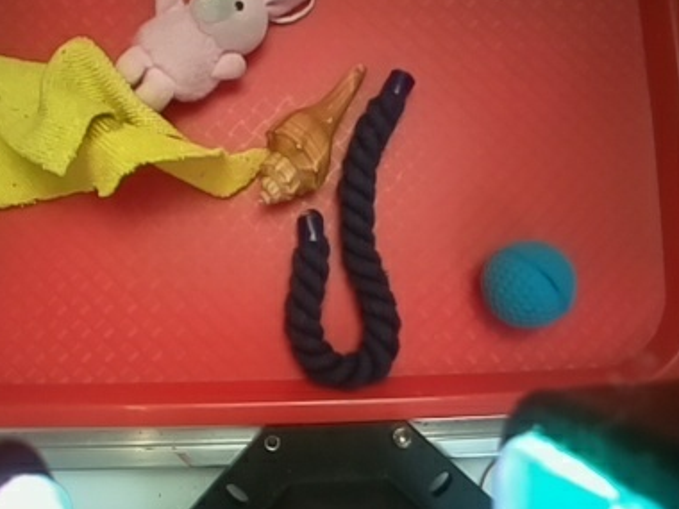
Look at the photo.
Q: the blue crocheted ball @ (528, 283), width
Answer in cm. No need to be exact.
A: 4 cm
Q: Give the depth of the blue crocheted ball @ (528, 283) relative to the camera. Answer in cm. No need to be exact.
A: 27 cm
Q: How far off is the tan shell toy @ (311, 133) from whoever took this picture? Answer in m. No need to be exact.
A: 0.28 m
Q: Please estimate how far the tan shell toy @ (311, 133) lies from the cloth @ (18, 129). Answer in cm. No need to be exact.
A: 14 cm
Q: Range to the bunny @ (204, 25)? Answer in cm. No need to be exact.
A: 28 cm
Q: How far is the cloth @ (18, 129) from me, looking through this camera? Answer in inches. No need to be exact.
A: 11 in
